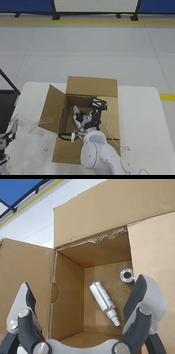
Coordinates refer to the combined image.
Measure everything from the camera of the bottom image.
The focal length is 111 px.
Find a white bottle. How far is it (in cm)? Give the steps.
Pixel: (103, 301)
Edge pixels: (93, 282), (118, 326)
Apparent size = √((118 - 93)² + (326 - 282)²) = 51 px
Physical size ≈ 13.7 cm
Distance from the camera = focal length · physical size / apparent size = 111 · 13.7 / 51 = 29.8 cm
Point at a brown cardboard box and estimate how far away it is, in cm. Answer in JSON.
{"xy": [171, 264], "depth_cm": 16.2}
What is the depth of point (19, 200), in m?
2.197
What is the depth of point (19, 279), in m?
0.253
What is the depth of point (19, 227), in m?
2.111
